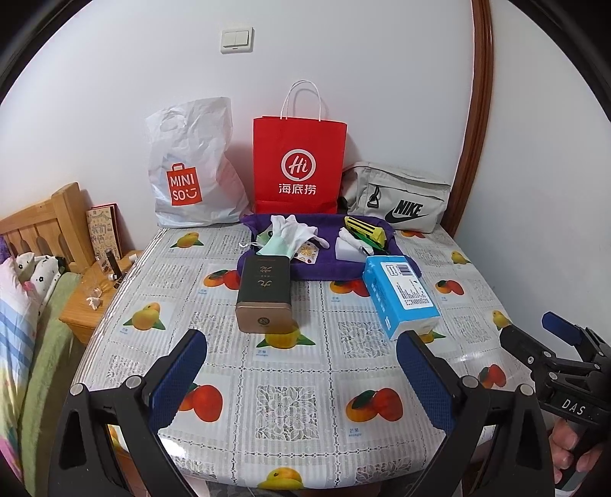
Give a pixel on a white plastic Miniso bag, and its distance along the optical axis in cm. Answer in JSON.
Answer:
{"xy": [191, 168], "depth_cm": 44.8}

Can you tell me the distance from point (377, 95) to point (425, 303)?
0.598 meters

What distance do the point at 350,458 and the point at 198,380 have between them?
22.6 cm

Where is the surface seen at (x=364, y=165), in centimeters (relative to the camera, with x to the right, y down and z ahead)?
(17.0, -26.9, 57.4)

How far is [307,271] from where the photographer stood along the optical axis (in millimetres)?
436

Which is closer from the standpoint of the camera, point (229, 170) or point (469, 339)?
point (469, 339)

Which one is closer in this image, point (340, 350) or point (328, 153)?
point (340, 350)

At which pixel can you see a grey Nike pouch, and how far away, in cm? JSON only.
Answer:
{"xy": [397, 203], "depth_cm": 59.9}

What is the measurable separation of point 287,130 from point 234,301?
40.4cm

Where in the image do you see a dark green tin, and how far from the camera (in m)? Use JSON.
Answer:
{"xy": [264, 294], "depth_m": 0.334}

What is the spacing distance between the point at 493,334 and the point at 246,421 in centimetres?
49.7

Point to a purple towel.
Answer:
(325, 264)

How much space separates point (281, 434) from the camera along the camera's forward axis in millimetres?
233

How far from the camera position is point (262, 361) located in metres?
0.313

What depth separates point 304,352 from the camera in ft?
1.093

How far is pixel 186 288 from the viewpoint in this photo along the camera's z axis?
408mm

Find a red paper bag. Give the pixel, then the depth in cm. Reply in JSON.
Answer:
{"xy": [300, 164], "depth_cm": 54.6}

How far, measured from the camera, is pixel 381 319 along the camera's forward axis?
15.06 inches

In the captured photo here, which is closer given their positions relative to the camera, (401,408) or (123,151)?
(401,408)

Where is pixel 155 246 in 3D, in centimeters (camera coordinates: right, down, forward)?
(-36.2, -4.8, 49.9)

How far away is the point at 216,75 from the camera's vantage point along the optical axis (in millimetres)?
461

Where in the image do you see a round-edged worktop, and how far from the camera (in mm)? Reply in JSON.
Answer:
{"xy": [290, 405], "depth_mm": 265}

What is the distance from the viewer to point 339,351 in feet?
1.107
